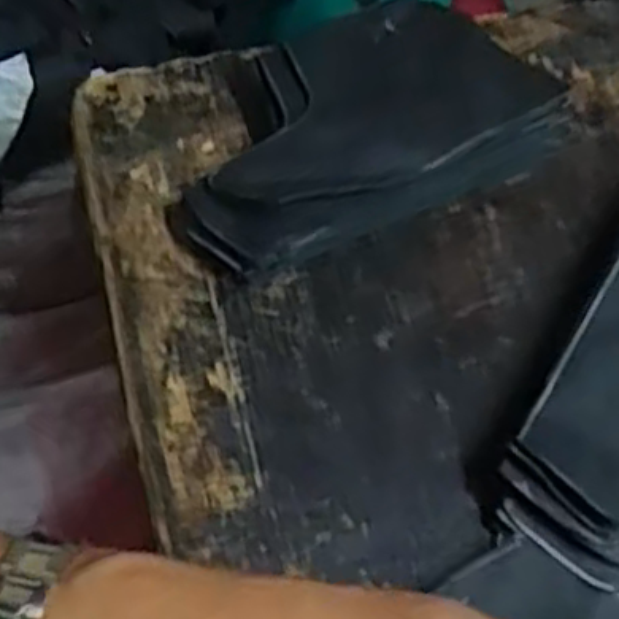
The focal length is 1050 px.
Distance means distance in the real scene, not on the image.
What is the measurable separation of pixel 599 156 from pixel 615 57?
0.06m

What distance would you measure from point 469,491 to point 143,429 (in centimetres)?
10.6

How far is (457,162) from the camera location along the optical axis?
1.228 ft

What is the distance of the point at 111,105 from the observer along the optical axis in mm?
409

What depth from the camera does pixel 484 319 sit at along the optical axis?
0.37 m

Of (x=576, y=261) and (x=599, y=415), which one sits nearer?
(x=599, y=415)

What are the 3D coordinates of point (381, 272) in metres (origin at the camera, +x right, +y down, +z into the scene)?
(0.026, -0.013, 0.375)

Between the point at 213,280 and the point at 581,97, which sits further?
the point at 581,97

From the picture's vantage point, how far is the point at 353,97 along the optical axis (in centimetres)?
38.3

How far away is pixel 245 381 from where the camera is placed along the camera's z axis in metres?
0.35

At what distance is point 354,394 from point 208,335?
5.3 centimetres

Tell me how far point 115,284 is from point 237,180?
0.185 ft

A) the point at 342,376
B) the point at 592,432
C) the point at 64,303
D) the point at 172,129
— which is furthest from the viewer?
the point at 64,303

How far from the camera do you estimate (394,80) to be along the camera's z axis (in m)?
0.39

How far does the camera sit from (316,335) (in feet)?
1.19

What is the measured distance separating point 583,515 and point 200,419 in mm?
122

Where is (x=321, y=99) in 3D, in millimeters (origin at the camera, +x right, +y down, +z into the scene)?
(4, -77, 382)

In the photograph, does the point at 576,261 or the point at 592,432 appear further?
the point at 576,261

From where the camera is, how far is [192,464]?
33.4 cm

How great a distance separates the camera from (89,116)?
0.41 metres

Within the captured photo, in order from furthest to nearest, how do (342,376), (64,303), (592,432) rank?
(64,303) → (342,376) → (592,432)

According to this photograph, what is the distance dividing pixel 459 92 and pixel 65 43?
246mm

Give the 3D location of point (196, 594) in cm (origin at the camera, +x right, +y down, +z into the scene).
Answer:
(-2.5, 6.3, 23.8)
